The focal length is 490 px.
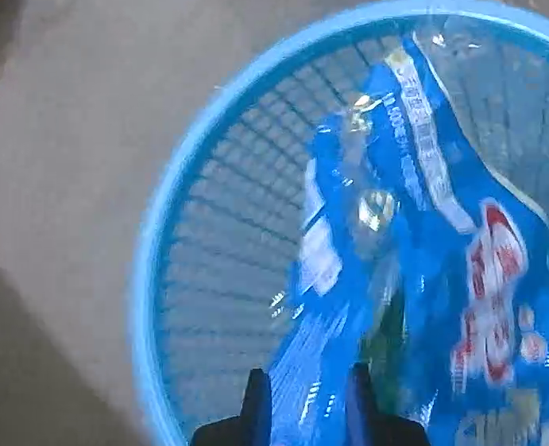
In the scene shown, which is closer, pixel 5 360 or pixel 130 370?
pixel 130 370

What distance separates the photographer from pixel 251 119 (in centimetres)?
23.4

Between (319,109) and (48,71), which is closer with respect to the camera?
(319,109)

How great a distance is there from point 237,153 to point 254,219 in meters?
0.040

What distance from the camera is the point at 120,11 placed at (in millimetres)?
708

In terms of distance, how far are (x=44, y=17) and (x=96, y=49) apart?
0.290 m

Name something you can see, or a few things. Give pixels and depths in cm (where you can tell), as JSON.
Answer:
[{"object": "blue wrapper", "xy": [500, 297]}, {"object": "basket", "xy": [222, 218], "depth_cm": 25.4}]

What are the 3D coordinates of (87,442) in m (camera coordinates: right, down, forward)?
(-0.228, 0.256, 0.512)

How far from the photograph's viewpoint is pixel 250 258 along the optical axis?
268 millimetres

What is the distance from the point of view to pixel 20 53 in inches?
34.54

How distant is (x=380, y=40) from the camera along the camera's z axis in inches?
8.30

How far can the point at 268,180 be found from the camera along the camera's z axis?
25.7 cm

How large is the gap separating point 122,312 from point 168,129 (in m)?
0.217

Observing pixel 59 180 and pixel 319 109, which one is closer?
pixel 319 109

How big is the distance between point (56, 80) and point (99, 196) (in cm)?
29.6

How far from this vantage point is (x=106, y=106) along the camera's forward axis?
647mm

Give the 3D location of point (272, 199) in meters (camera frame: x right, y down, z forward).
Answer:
(-0.001, -0.012, 0.263)

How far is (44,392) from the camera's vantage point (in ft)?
1.889
